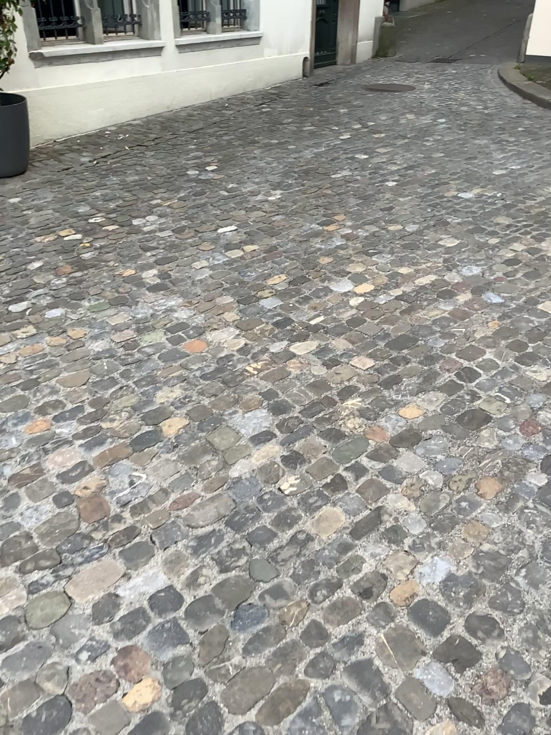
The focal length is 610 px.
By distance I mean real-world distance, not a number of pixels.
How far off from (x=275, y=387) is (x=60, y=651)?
3.99 ft

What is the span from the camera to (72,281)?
3.24 m

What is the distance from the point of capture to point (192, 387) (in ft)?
7.91

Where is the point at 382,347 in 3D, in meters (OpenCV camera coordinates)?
(0.47, -0.05, 2.65)

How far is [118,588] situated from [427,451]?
1098 mm

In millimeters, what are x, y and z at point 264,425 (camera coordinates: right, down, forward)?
(-38, 239, 2221)

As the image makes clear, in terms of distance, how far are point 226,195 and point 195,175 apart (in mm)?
596

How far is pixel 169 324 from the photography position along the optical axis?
2826mm

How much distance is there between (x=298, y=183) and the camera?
4.62 m

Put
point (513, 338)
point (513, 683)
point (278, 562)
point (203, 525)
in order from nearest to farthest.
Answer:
point (513, 683) < point (278, 562) < point (203, 525) < point (513, 338)

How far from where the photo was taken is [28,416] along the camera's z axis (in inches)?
89.7

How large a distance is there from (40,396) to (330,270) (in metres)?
1.66

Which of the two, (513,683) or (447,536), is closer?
(513,683)

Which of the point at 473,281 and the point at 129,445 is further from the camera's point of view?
the point at 473,281

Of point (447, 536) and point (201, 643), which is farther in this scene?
point (447, 536)

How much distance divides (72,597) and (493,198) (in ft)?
12.7

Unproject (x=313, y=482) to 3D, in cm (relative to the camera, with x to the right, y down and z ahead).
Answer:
(13, 40, 198)

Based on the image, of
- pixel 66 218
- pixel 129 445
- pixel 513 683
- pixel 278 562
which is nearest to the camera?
pixel 513 683

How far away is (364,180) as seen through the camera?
4676 mm

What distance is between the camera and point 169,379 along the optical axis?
8.07 ft

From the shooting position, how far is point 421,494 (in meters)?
1.93

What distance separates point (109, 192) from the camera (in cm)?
450

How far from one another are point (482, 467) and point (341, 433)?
49 centimetres
